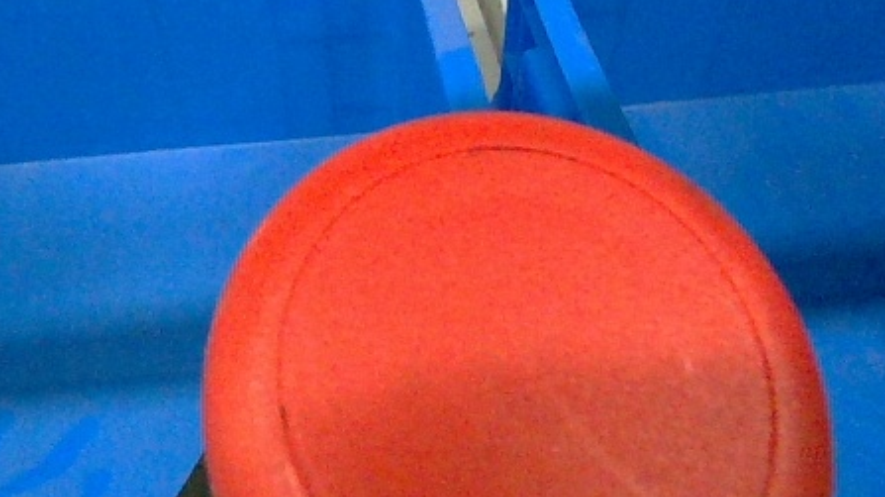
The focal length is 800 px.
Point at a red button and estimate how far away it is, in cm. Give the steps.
Position in the image: (517, 359)
Opposite edges: (206, 360), (814, 360)
Size in pixels = 814 - 206 = 608 px
Real size ≈ 5.2 cm
Depth = focal length * real size / size in pixels = 800 * 5.2 / 608 = 6.8 cm
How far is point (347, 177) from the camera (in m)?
0.078
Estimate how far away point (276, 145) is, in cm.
49.2
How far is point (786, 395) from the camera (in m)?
0.066
